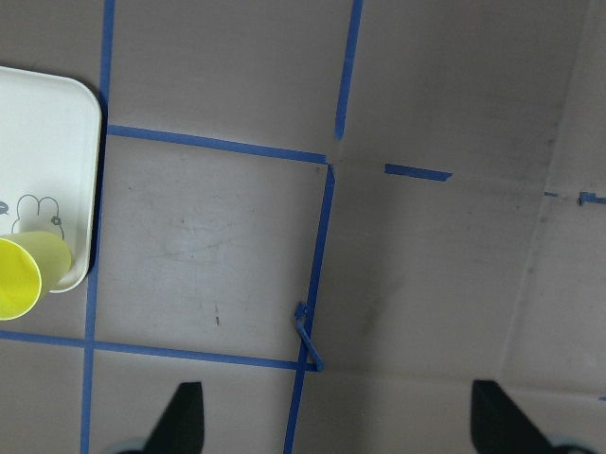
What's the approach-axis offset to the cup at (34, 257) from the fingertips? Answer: Estimated 23cm.
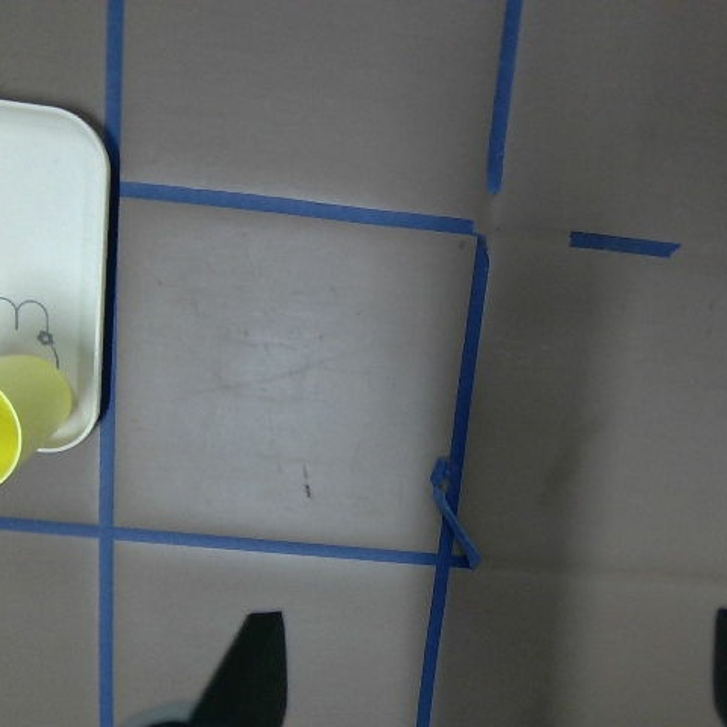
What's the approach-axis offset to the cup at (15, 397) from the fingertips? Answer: Estimated 24cm.
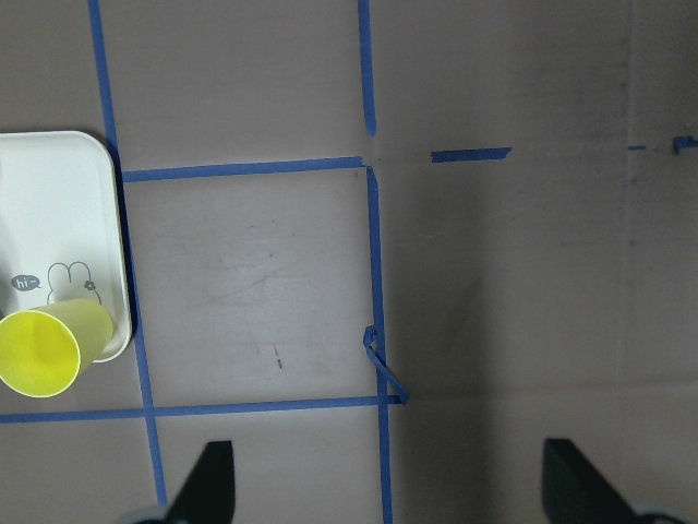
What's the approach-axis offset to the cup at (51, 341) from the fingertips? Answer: Estimated 32cm.
